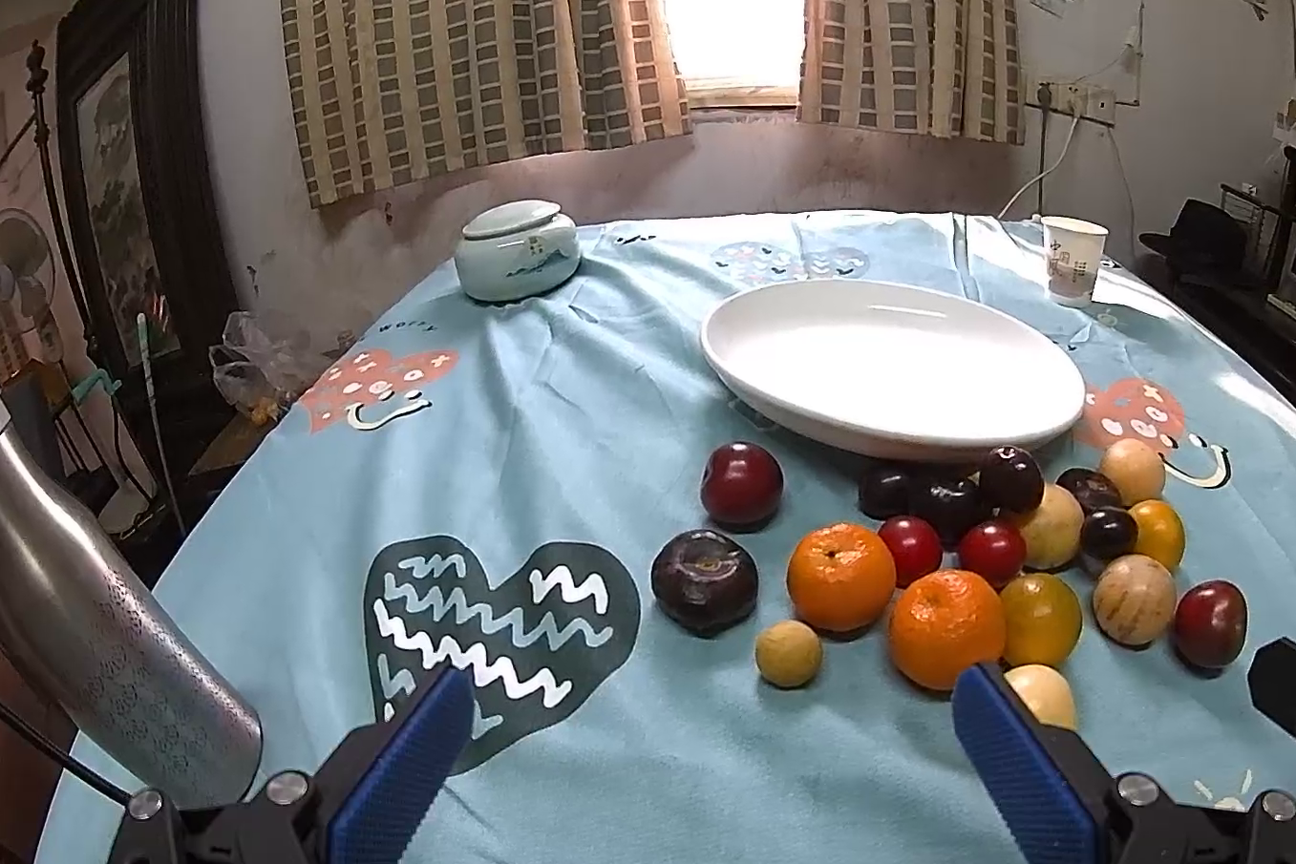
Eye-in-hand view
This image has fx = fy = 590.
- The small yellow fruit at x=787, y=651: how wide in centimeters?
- 2.5 centimeters
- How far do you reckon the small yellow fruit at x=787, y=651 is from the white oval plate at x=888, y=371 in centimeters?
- 25.0 centimeters
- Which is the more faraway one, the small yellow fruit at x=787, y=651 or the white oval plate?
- the white oval plate
